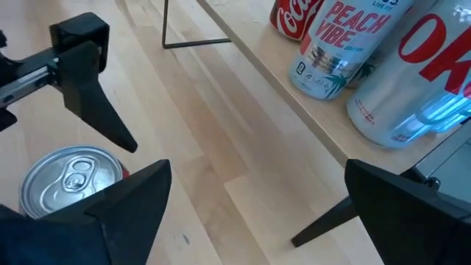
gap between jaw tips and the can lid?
The can lid is located 4.5 inches from the end effector's fingertips.
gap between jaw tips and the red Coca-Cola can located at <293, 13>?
The red Coca-Cola can located at <293, 13> is located 8.7 inches from the end effector's fingertips.
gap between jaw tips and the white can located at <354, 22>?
The white can located at <354, 22> is located 5.5 inches from the end effector's fingertips.
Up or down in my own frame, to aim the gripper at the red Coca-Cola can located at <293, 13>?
For pointing at the red Coca-Cola can located at <293, 13>, the required vertical shift in the gripper's frame is up.
